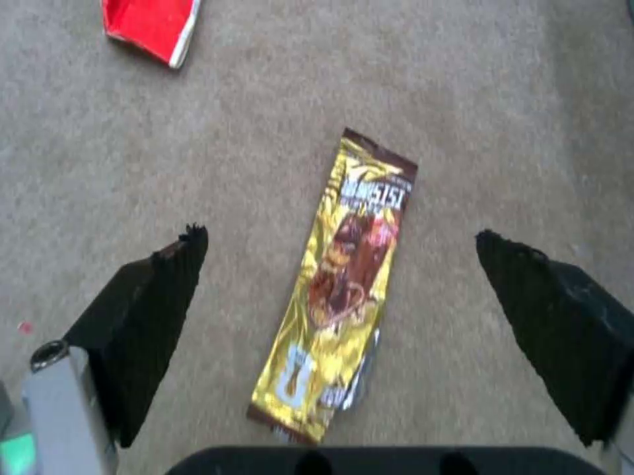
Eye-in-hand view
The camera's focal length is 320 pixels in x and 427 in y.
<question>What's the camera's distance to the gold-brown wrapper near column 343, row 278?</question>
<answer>10.5 inches</answer>
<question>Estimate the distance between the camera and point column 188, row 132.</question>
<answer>12.7 inches</answer>
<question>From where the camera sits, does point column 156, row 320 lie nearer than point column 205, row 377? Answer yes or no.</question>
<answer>yes</answer>
